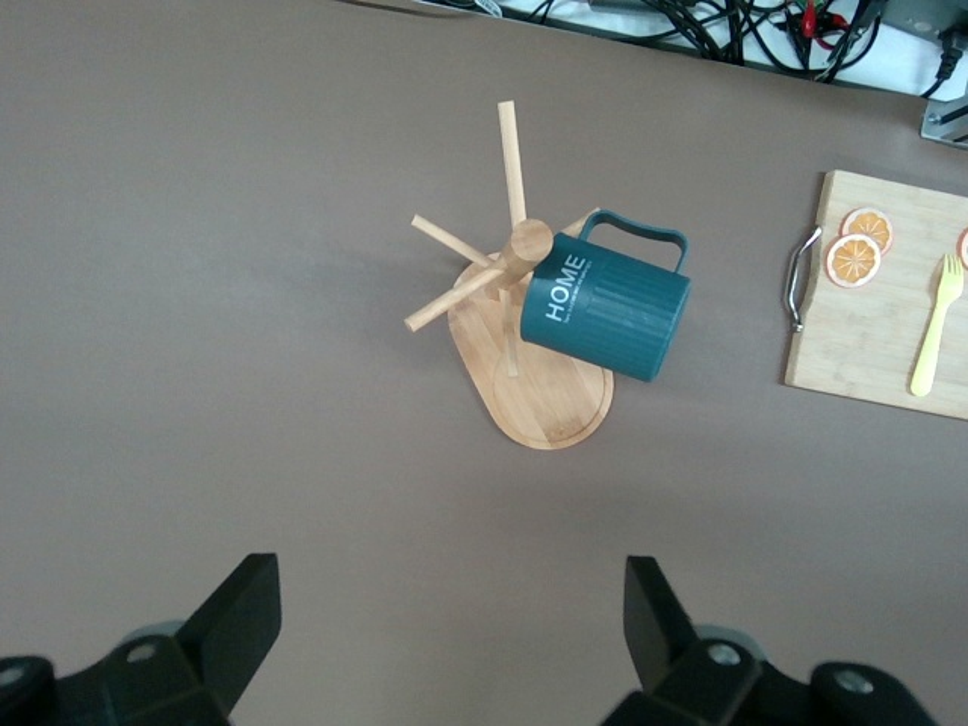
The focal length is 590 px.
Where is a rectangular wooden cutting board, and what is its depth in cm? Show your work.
Pixel: (855, 348)
Opposite edges: (875, 401), (917, 188)
Size in the image = √((917 - 875)² + (401 - 188)²) = 217 px
Actual size ≈ 23.6 cm
Distance from the camera = focal length · actual size / size in the image = 590 · 23.6 / 217 = 64.2 cm
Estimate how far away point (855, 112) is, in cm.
64.0
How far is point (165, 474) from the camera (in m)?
0.60
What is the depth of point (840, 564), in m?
0.66
